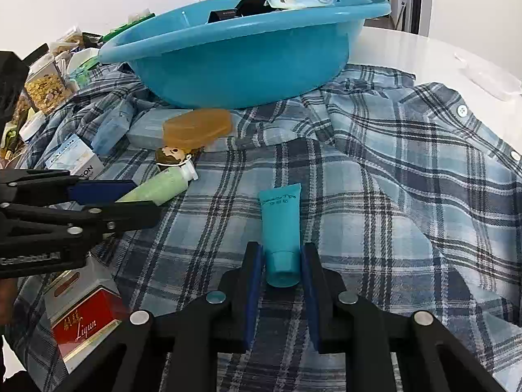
- real distance the red-and-white Liqun carton near [83, 325] to the white table near [460, 78]: 45.0 centimetres
- real distance the teal tube near [281, 235] to the plaid shirt near [423, 198]: 9.7 centimetres
- grip width for the teal tube near [281, 235]: 2.0 centimetres
